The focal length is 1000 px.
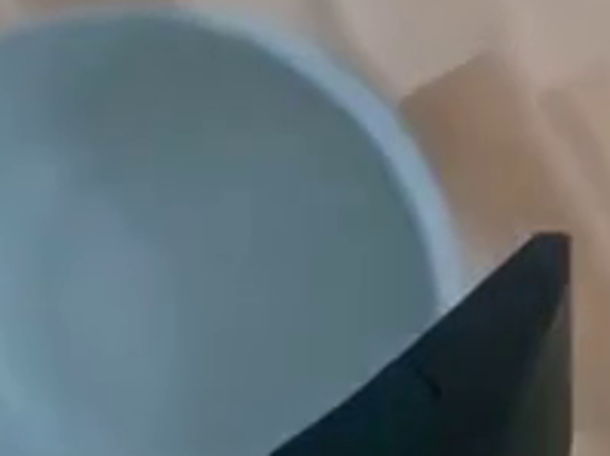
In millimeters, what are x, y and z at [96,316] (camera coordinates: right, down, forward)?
(-65, 28, 367)

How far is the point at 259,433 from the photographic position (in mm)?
359

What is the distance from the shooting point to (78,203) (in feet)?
1.184

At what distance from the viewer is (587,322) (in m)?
0.337

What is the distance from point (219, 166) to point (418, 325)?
84mm

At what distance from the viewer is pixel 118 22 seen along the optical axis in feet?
0.997

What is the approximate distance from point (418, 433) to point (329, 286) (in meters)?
0.282

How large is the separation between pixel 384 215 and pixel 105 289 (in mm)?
96

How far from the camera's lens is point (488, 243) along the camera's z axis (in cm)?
34.0

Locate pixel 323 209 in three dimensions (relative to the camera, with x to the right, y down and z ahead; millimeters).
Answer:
(8, -6, 344)

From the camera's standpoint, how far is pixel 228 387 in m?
0.359

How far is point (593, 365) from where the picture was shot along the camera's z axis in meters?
0.338

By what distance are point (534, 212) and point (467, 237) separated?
0.080 ft

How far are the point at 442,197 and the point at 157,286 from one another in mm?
99

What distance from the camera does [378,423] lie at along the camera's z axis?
0.222 feet

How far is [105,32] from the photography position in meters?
0.307

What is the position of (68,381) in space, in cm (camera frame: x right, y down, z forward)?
(-7.3, 4.9, 37.0)
